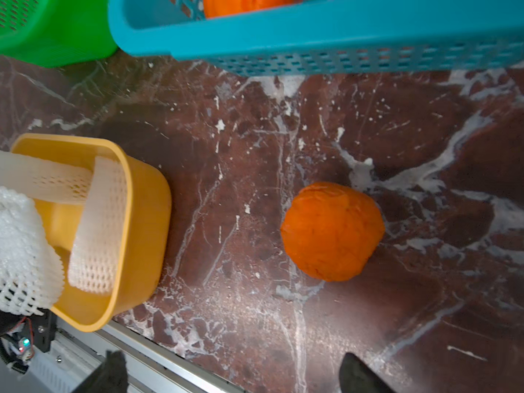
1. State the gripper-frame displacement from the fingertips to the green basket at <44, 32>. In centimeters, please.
left 18.4, up 13.4 and forward 22.9
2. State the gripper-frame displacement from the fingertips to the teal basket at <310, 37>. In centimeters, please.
right 3.0, up 10.5 and forward 5.3
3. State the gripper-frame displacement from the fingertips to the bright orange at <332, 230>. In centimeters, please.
right 5.5, up 2.3 and forward 5.8
